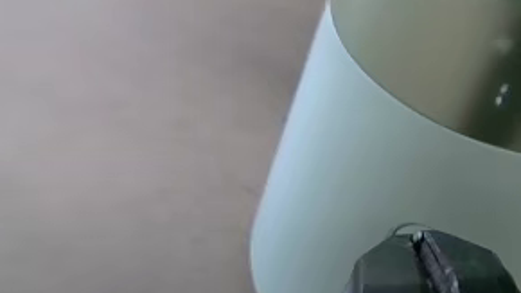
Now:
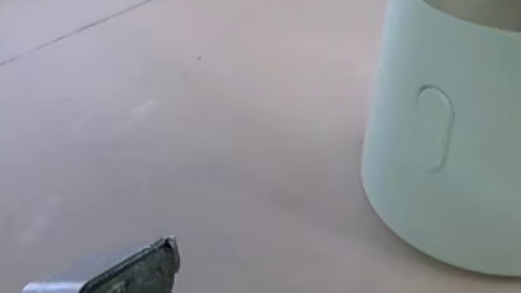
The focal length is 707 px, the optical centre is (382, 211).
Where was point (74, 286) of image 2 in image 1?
on the gripper
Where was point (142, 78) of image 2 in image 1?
out of view
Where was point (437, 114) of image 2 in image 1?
moved
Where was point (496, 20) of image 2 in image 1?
moved
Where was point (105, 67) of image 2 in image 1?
out of view
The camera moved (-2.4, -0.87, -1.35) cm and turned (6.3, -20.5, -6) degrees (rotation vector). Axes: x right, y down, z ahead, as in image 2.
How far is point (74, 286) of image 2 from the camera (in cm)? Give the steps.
In image 1: it moves with the camera, so can't triangulate
Depth ≈ 7.5 cm
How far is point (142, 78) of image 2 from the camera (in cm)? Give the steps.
In image 1: out of view, so can't triangulate
Depth ≈ 26.7 cm
